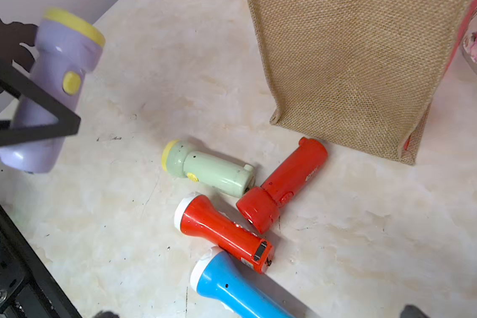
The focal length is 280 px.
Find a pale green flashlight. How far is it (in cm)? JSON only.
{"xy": [228, 177], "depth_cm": 34.4}
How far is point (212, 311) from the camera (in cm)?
31.4
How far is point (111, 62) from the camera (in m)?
0.552
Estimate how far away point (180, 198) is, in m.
0.386
